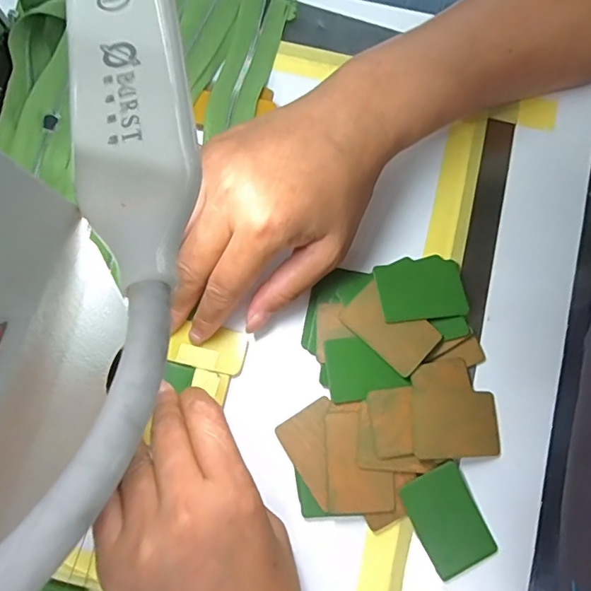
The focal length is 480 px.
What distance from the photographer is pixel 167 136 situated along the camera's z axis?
0.371 feet

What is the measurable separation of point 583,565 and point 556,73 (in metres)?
0.264

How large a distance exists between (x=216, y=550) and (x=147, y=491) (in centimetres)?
4.2

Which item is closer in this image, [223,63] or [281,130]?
[281,130]

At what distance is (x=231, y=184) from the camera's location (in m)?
0.222

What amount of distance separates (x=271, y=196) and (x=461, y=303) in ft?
0.438

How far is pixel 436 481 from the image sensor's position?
0.260 metres

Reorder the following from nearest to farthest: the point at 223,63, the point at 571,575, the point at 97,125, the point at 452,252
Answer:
the point at 97,125
the point at 571,575
the point at 452,252
the point at 223,63

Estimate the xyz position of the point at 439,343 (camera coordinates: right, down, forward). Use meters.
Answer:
(0.082, 0.027, 0.276)

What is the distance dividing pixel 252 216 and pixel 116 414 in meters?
0.152

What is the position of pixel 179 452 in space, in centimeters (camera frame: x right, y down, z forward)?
(-5.1, 6.9, 21.3)

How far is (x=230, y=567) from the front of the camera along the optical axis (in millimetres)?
186

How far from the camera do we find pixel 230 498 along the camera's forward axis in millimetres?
196

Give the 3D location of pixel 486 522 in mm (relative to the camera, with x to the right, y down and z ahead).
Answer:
(103, 122, 260)

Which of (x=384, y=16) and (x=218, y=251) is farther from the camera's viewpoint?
(x=384, y=16)

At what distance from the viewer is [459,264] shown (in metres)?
0.295

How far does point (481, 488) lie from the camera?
264 mm

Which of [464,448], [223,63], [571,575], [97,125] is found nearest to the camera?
[97,125]

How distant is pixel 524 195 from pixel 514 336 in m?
0.096

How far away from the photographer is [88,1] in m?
0.129

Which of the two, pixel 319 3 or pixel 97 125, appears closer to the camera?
pixel 97 125

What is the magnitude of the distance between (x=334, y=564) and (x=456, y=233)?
7.96 inches

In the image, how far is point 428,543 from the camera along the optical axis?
0.254 metres
